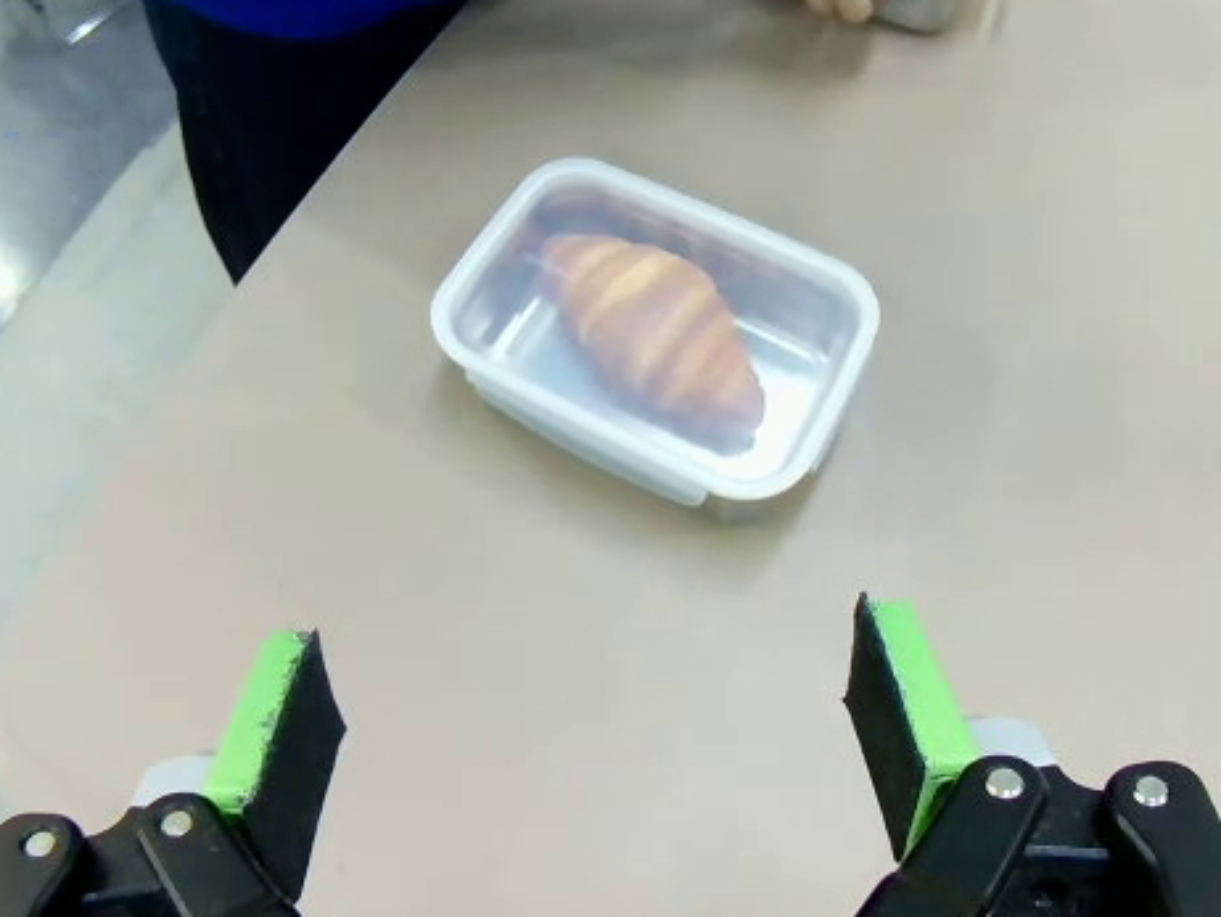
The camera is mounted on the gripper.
Does the croissant exceed the width that fits between gripper fingers opened to 5 centimeters?
a) Yes
b) No
=> a
Which way does the container at x=807, y=315 need to move, left or right, to be horizontally centred in the photo?
a) left
b) right
=> a
